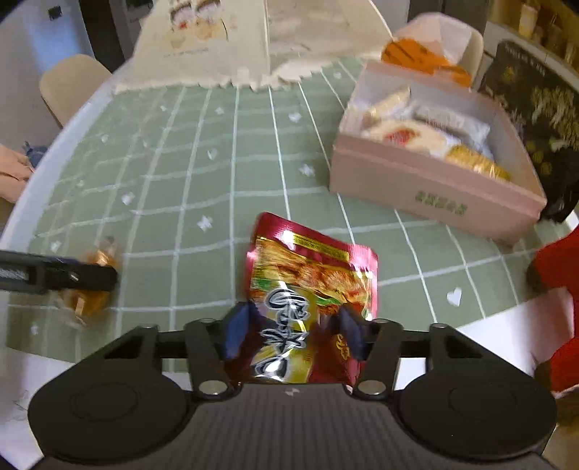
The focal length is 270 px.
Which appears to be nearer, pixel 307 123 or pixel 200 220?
pixel 200 220

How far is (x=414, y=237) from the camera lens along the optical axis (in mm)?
216

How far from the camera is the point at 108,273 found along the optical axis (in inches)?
6.28

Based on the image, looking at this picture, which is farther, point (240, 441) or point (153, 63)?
point (153, 63)

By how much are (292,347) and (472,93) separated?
0.372m

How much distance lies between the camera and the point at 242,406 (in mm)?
51

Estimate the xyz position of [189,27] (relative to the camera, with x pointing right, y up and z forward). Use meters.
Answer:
(-0.200, 0.416, 0.358)

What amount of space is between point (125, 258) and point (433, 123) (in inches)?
13.75

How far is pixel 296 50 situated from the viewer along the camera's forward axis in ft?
1.591

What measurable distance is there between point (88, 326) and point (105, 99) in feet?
1.723

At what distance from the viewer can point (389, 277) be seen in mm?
196

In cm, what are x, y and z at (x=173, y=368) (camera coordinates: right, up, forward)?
(-8.3, -8.4, 15.7)

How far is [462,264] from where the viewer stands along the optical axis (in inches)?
7.86

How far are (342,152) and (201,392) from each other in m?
0.192

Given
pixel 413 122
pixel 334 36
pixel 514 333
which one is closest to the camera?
pixel 514 333

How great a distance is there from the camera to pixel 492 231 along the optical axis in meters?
0.204

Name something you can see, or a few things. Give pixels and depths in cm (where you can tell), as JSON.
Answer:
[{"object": "red snack packet", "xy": [311, 289], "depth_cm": 13.2}, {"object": "white tabletop", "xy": [21, 216]}]

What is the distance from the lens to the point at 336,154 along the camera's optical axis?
206mm
